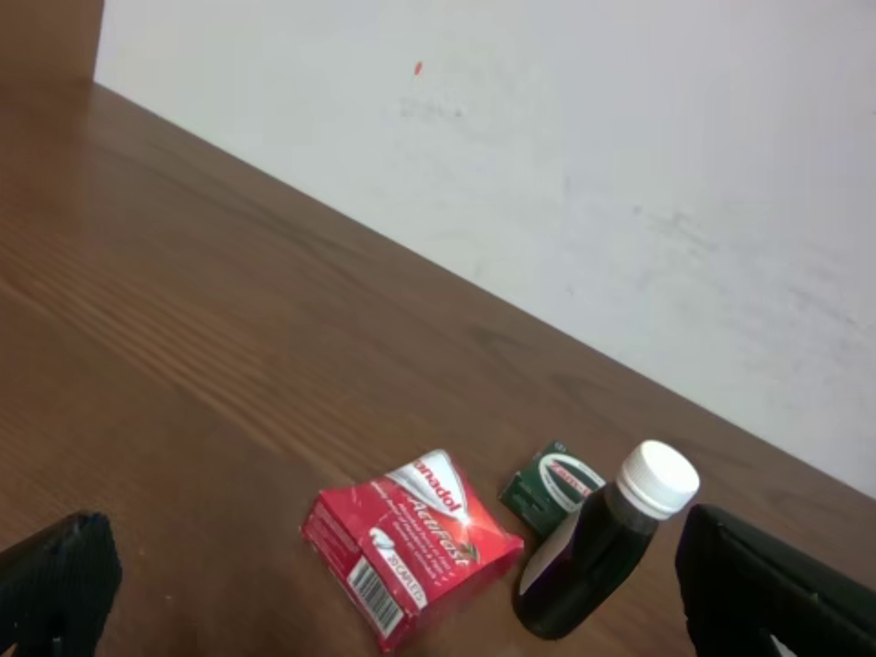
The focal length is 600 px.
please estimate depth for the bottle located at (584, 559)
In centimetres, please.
27.5 centimetres from the camera.
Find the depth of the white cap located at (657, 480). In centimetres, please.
The white cap located at (657, 480) sits about 25.6 centimetres away.
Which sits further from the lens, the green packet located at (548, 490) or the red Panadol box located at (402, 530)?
The green packet, by depth.
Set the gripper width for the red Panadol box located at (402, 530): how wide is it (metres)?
0.082 metres
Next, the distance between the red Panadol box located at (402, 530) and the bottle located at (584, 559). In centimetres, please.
About 8.7 centimetres.
